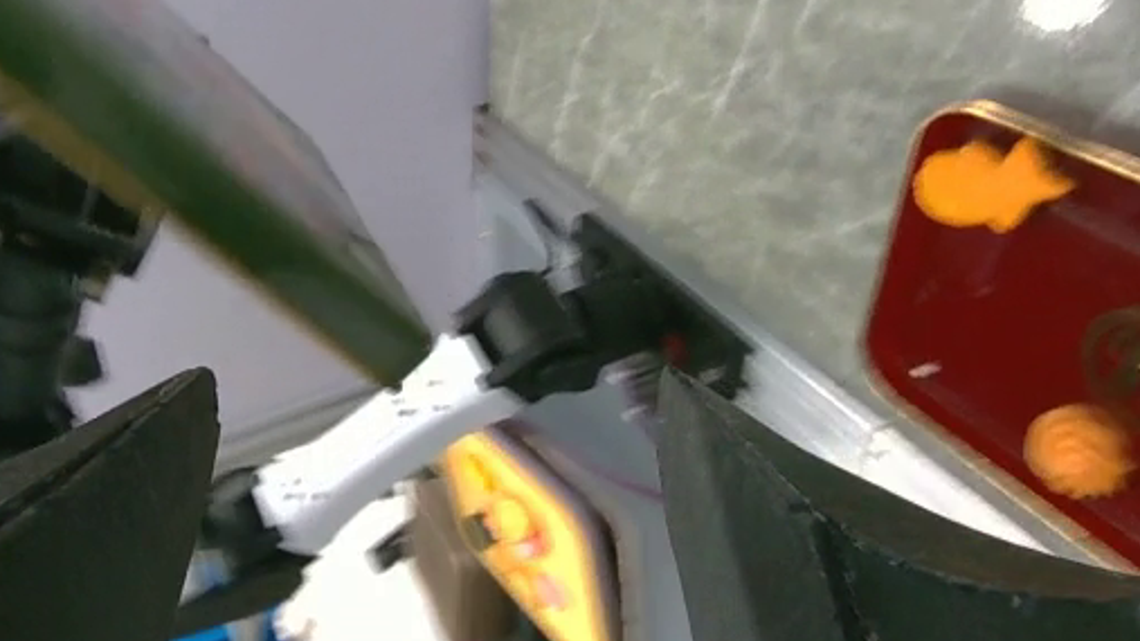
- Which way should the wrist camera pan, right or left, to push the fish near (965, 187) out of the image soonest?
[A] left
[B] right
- [A]
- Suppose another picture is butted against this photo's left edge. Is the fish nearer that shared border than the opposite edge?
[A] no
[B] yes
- [A]
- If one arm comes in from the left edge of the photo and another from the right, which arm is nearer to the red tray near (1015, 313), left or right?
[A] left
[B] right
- [B]
